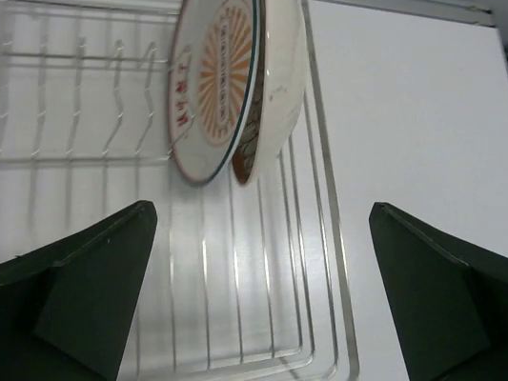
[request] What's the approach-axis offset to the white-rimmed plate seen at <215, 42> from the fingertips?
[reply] 191 mm.
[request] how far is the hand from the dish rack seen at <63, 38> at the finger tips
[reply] 365 mm.
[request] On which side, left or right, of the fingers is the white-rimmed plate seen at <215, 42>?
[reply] Left.
